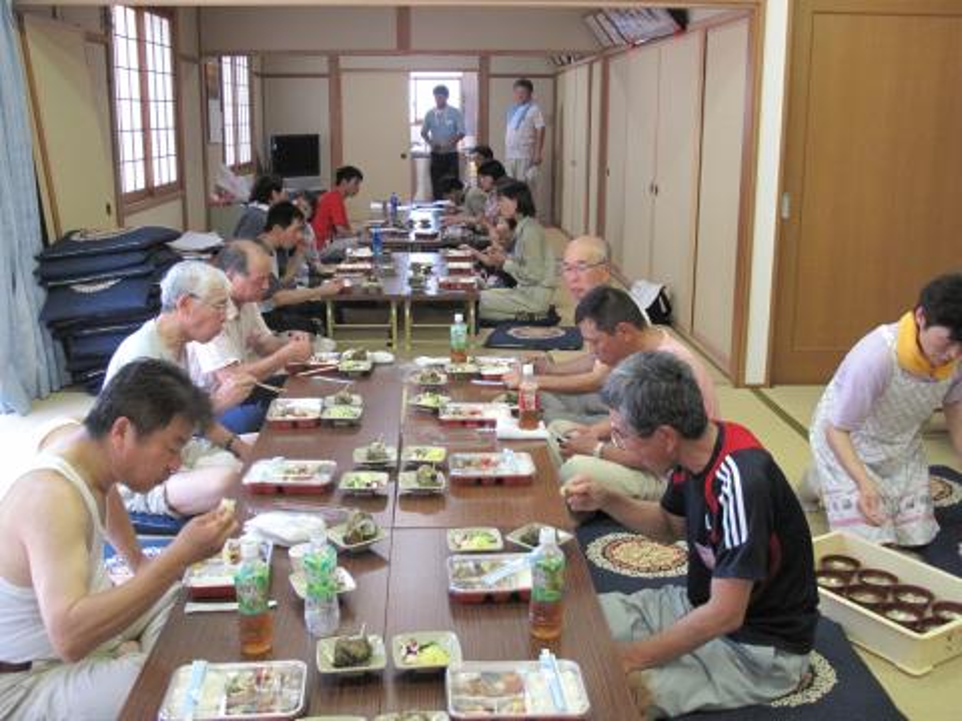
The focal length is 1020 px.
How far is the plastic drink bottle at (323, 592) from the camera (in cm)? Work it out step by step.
Edge pixels: (318, 535), (322, 637)
Physical span ~ 20.8 cm
Apparent span = sqrt((322 - 318)**2 + (637 - 535)**2) = 102 px
Depth = focal length * physical span / apparent span = 1020 * 20.8 / 102 = 208.0 cm
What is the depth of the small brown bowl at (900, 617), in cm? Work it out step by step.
Edge pixels: (883, 611), (921, 626)
Physical span ~ 13.0 cm
Apparent span = sqrt((921 - 883)**2 + (626 - 611)**2) = 41 px
Depth = focal length * physical span / apparent span = 1020 * 13.0 / 41 = 323.4 cm
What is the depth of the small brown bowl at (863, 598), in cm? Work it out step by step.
Edge pixels: (845, 593), (887, 599)
Physical span ~ 13.8 cm
Apparent span = sqrt((887 - 845)**2 + (599 - 593)**2) = 42 px
Depth = focal length * physical span / apparent span = 1020 * 13.8 / 42 = 335.1 cm
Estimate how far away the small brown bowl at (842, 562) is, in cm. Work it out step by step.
Edge pixels: (818, 561), (861, 564)
Physical span ~ 14.6 cm
Apparent span = sqrt((861 - 818)**2 + (564 - 561)**2) = 43 px
Depth = focal length * physical span / apparent span = 1020 * 14.6 / 43 = 346.3 cm
